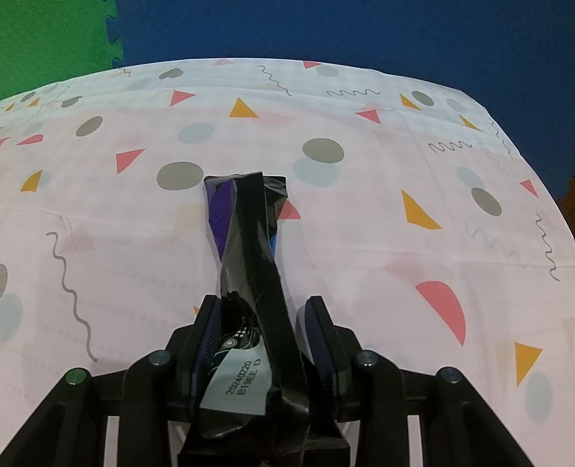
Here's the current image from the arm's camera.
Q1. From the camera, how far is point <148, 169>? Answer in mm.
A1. Roughly 180 mm.

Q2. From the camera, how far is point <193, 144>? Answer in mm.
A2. Roughly 200 mm.

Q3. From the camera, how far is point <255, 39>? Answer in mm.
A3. Roughly 312 mm.

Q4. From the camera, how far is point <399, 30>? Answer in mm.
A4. Roughly 291 mm.

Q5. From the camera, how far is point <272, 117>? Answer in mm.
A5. Roughly 231 mm.

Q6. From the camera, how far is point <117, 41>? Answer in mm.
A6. Roughly 298 mm.

